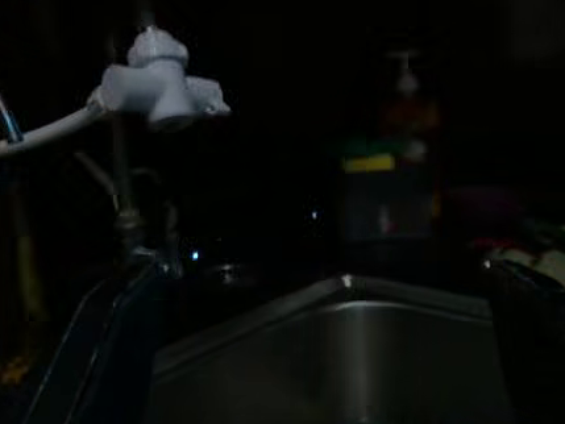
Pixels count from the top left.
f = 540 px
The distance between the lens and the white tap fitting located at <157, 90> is 34.4 centimetres.
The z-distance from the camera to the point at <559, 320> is 8.0 centimetres.
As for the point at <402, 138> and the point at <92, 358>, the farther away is the point at <402, 138>.
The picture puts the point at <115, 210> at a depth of 51.6 centimetres.
